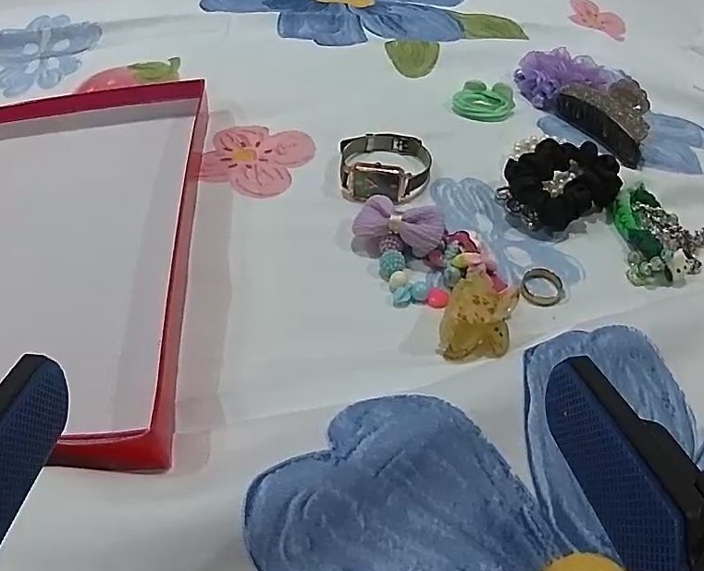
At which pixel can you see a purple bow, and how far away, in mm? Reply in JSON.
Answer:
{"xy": [409, 243], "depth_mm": 301}

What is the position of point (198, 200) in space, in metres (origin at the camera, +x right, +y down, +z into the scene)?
(-0.093, -0.051, 0.335)

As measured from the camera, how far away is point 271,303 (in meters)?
0.280

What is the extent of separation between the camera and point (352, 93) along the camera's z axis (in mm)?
416

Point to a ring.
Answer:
(540, 284)

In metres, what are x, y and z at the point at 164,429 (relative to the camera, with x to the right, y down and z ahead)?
(-0.071, 0.057, 0.207)

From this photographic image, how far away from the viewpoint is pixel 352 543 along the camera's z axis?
18.4 centimetres

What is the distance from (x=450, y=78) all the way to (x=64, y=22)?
1.217 ft

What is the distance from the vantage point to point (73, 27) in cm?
45.0

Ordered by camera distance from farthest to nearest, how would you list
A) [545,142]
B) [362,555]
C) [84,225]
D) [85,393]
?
[545,142] → [84,225] → [85,393] → [362,555]

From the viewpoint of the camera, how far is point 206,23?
0.471 m

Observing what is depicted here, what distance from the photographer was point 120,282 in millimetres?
283

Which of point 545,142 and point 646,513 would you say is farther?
point 545,142

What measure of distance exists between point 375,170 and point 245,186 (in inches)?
3.17

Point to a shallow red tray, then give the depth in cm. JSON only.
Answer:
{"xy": [187, 182], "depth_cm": 29.9}

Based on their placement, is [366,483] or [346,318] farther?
[346,318]

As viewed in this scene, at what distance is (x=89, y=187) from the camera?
339 mm

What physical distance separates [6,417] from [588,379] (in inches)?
4.15

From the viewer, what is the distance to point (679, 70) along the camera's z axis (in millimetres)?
551

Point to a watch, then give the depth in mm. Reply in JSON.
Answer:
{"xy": [384, 167], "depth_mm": 339}

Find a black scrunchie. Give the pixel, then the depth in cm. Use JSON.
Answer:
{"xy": [561, 182], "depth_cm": 33.9}

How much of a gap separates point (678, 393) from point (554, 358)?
0.242 ft
